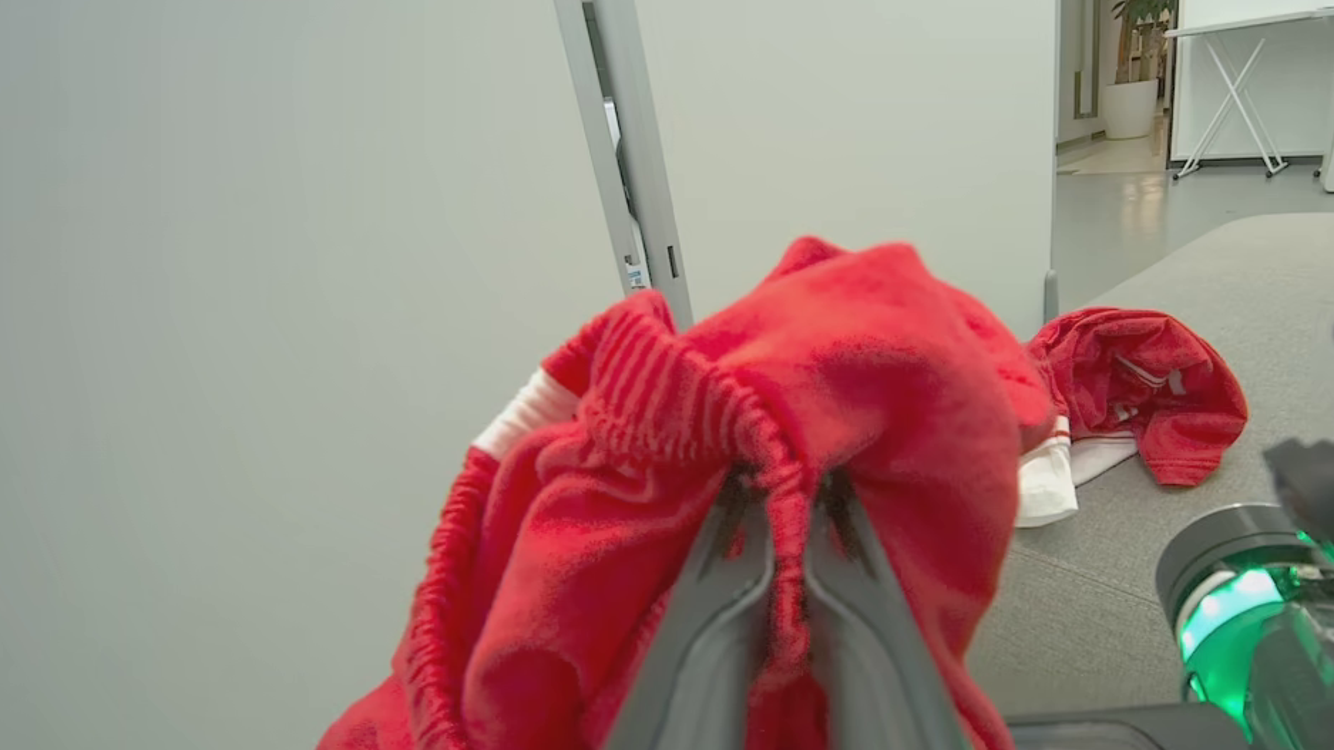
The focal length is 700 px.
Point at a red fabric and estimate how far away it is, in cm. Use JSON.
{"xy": [1115, 355], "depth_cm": 46.3}
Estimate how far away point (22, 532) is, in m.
0.435
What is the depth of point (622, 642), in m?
0.105
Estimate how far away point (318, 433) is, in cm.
55.6
